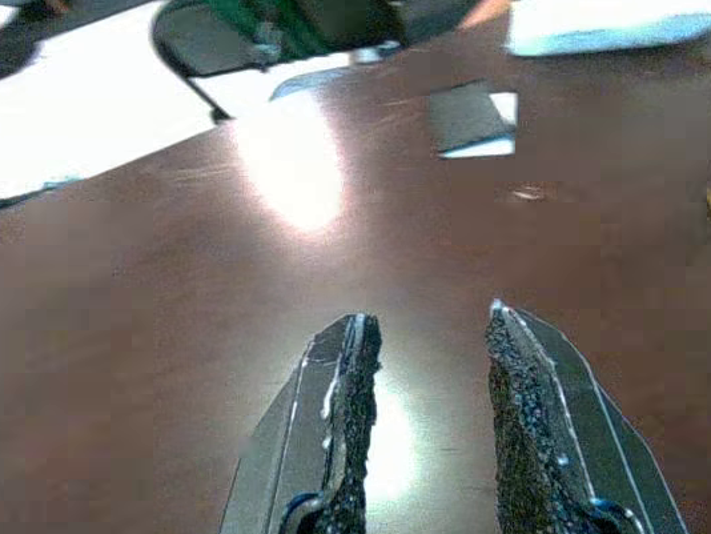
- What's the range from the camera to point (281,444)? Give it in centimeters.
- 7.1 cm
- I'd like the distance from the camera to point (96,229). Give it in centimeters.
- 45.0 cm
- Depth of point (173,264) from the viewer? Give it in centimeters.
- 39.6 cm
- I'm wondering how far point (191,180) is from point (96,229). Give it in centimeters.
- 8.6 cm
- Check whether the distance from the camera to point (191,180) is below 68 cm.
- yes
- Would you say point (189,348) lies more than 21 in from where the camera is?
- no
